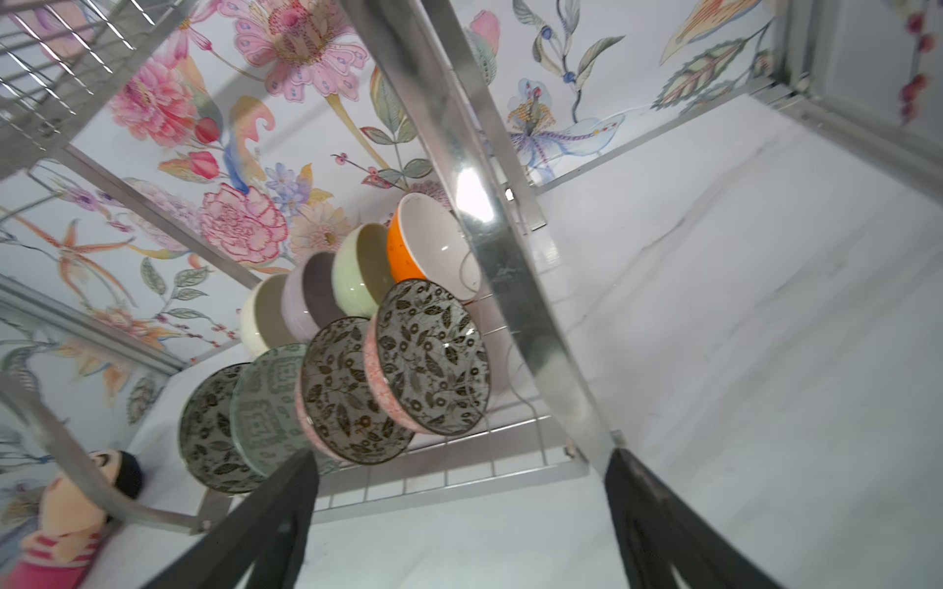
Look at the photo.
[INFO] tool tip to the small round ceramic bowl located at 361,279: 0.232 meters.
[INFO] hand move to the leaf-patterned bowl located at 217,467: Left: 0.227 meters, then down: 0.204 meters, then forward: 0.145 meters.
